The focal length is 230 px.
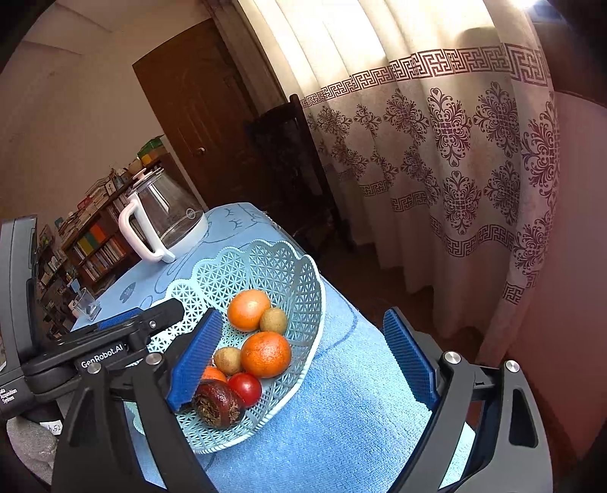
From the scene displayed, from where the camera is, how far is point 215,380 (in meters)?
0.133

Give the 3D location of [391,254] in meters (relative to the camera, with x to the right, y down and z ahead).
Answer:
(0.385, 0.027, 0.949)

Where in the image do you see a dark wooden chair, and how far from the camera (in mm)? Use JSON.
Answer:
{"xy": [292, 182], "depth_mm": 1278}

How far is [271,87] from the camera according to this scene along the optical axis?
4.183ft

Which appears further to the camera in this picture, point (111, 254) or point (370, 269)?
point (111, 254)

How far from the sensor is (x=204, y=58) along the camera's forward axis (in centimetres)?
135.7

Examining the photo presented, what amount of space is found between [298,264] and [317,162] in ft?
3.279

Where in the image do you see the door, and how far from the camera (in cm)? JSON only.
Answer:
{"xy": [205, 113], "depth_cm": 159.8}

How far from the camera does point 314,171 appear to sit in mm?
1173

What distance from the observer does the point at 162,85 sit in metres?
1.353

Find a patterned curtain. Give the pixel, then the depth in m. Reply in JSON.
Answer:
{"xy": [455, 159], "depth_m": 0.332}

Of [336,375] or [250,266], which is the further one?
[250,266]

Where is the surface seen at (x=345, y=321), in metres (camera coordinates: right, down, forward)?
(0.037, 0.061, 0.186)

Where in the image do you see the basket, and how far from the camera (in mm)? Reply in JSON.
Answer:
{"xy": [288, 273], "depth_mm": 215}

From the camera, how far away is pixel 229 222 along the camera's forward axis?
0.459 m

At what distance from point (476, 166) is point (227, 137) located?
1881 mm

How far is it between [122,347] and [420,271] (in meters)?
0.898

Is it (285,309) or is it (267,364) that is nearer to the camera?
(267,364)

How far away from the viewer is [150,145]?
1433mm

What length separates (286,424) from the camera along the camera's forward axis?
4.88 inches

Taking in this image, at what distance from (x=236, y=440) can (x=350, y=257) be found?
1148 millimetres
